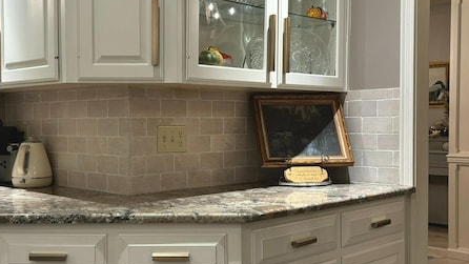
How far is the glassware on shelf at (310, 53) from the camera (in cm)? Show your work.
Edges: (310, 28), (310, 74)
Real span ~ 20.9 cm
Span in the image = 74 - 28 = 46 px
Focal length ~ 560 px
Distance = focal length * real span / span in the image = 560 * 20.9 / 46 = 254.4 cm
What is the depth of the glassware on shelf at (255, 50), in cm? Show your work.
Edges: (255, 36), (255, 69)
Real span ~ 13.9 cm
Span in the image = 69 - 36 = 33 px
Distance = focal length * real span / span in the image = 560 * 13.9 / 33 = 235.9 cm
